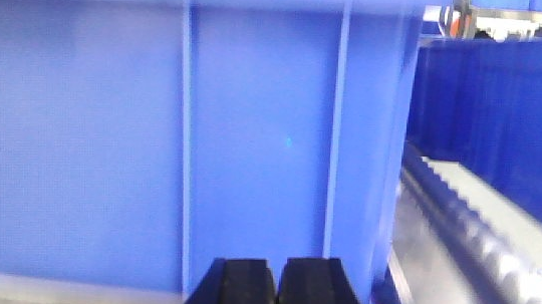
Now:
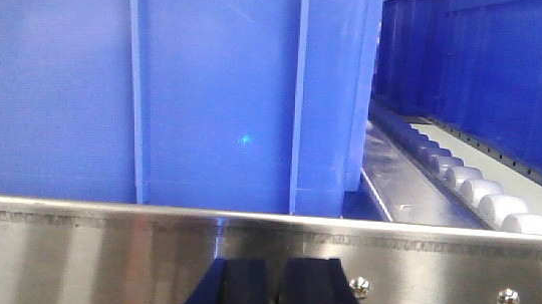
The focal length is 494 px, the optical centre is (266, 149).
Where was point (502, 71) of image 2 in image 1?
[531, 134]
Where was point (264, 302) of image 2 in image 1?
on the gripper
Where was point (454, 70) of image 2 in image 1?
[484, 124]
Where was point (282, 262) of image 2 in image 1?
out of view
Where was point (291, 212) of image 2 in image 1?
out of view
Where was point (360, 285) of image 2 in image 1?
out of view
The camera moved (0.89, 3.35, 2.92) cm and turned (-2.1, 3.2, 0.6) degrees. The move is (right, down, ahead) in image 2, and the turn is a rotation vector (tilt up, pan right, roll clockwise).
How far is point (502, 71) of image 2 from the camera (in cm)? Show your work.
Match in image 1: (531, 134)
Lens distortion: small
Corrected for the turn = (531, 134) rotated by (2.1, -3.2, -0.6) degrees = (497, 114)
Shift in y = 114 − 71 = 43 px
Pixels from centre = 114 − 149 = -35 px
Depth = (focal length × move down − pixels from centre × move ahead) ÷ shift = (494 × 3.35 − (-35) × 2.92) ÷ 43 = (1654.9 − (-102.2)) ÷ 43 = 1757.1 ÷ 43 = 40.9 cm
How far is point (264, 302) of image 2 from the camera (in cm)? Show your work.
Match in image 1: it moves with the camera, so can't triangulate
Depth ≈ 9.3 cm
